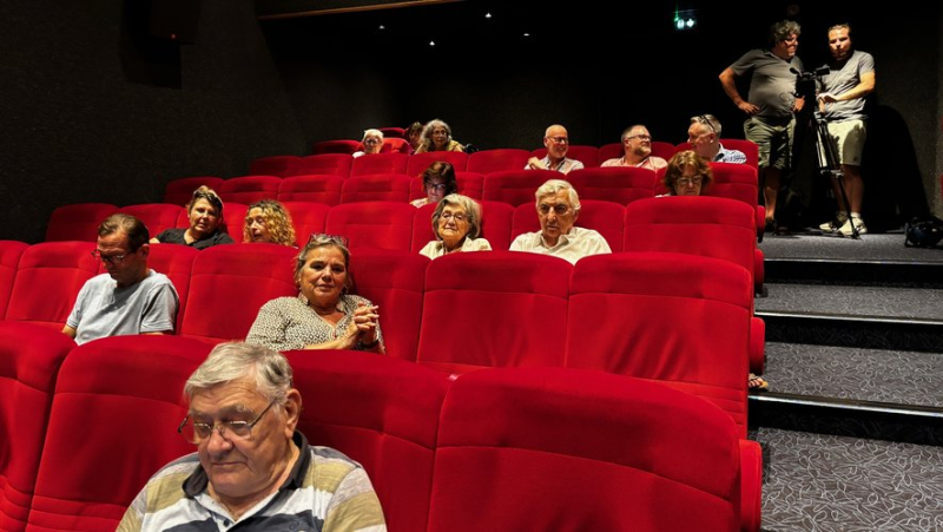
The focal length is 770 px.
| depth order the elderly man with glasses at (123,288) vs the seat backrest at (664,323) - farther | the elderly man with glasses |
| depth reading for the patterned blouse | 3.08 m |
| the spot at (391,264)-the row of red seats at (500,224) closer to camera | the spot at (391,264) |
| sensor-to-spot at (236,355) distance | 1.95 m |
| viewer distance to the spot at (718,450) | 1.67 m |
